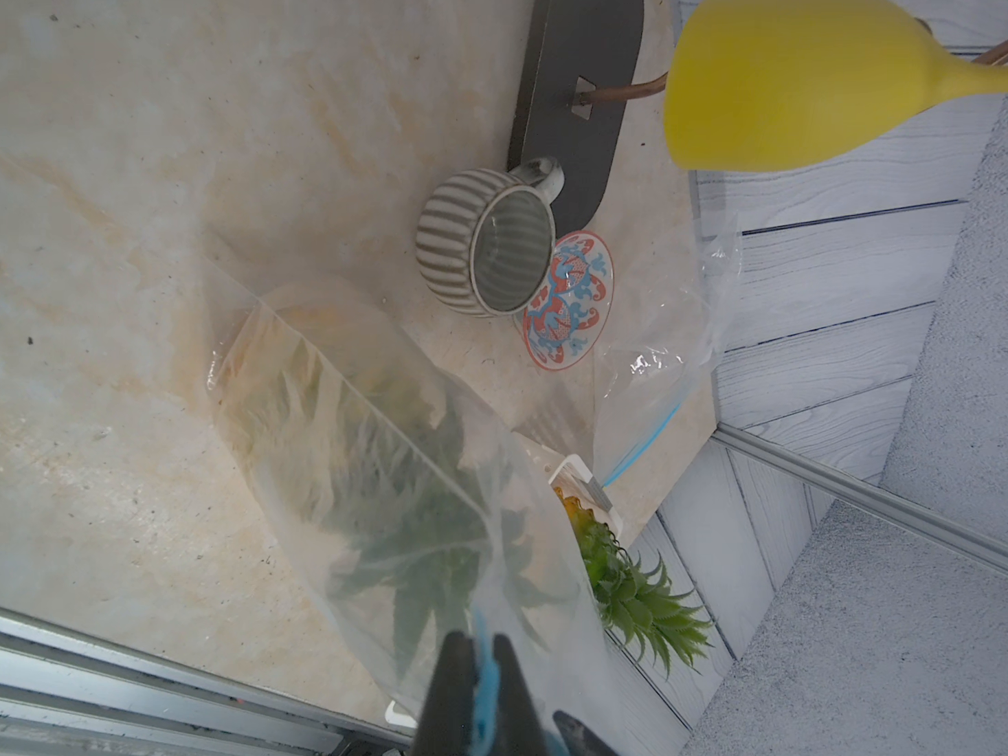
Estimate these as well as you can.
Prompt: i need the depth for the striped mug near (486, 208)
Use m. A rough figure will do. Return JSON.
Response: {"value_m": 0.31}

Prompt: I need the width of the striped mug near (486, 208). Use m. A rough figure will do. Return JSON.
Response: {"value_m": 0.11}

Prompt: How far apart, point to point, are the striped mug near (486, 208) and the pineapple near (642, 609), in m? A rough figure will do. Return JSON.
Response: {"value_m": 0.38}

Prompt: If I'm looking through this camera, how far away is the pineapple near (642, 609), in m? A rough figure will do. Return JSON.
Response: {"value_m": 0.45}

